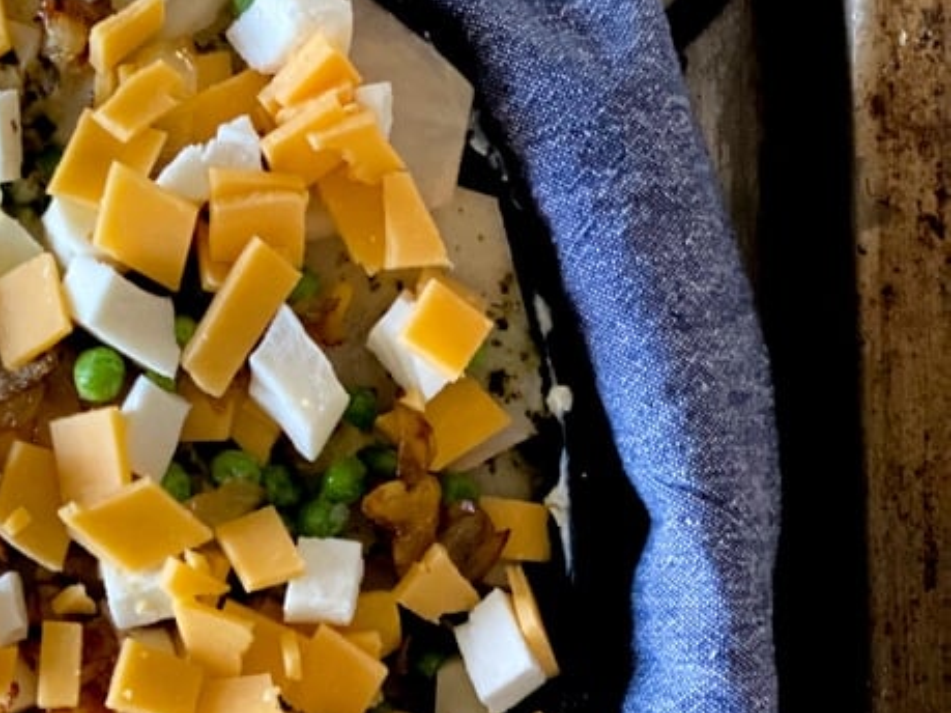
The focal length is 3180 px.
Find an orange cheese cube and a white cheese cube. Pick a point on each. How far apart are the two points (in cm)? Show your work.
Orange cheese cube: pixel (239, 318), depth ≈ 52.7 cm
White cheese cube: pixel (297, 384), depth ≈ 52.9 cm
Difference in the image plane ≈ 1.5 cm
Depth difference = 52.9 − 52.7 = 0.2 cm
Straight-line distance = √(difference in the image plane² + depth difference²) = √(1.5² + 0.2²) = 1.5 cm
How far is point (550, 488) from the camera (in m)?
0.556
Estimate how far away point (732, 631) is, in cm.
55.3
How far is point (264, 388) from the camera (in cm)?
53.3
